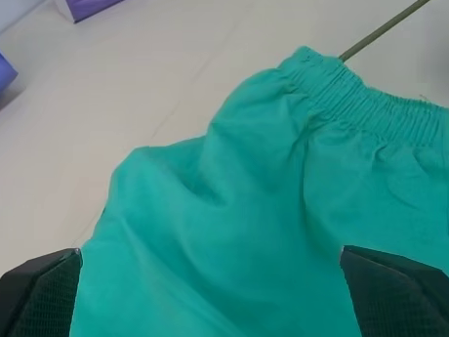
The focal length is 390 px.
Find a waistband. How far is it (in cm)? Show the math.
Position in the image: (338, 92)
Endpoints: (281, 65), (447, 140)
Size in pixels = √((447 - 281)² + (140 - 65)²) = 182 px
Real size ≈ 10.7 cm
Depth = focal length · real size / size in pixels = 390 · 10.7 / 182 = 22.9 cm
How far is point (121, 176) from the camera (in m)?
0.217
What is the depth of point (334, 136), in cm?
21.5
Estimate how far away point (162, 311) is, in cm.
17.9
